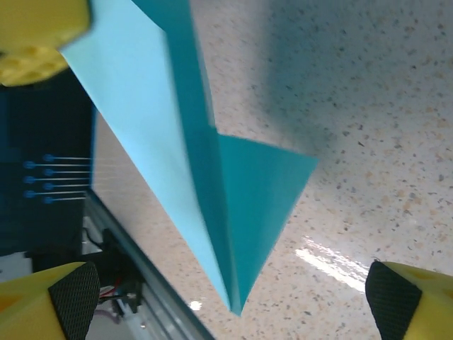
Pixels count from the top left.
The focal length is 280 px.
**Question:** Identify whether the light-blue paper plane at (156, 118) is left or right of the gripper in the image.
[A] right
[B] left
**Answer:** [B] left

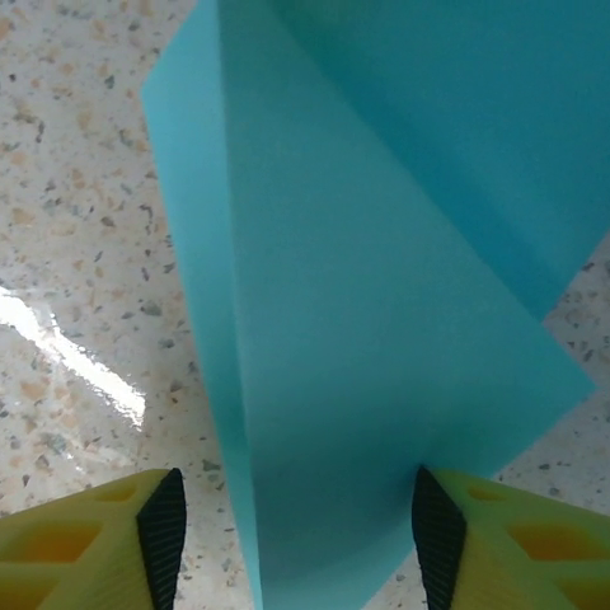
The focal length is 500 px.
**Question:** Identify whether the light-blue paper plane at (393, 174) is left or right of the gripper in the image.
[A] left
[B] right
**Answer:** [B] right

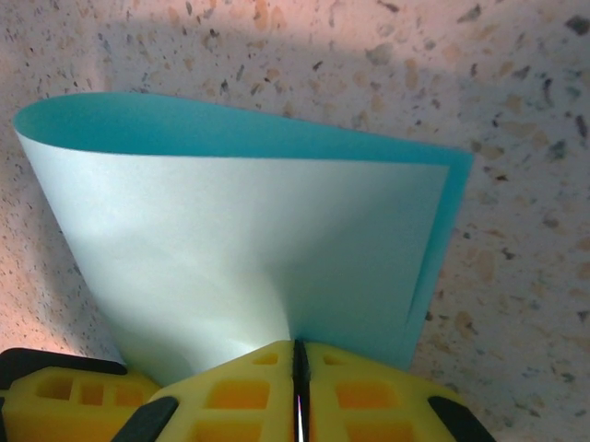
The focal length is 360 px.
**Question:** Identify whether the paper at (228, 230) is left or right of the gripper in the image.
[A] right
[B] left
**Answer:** [B] left

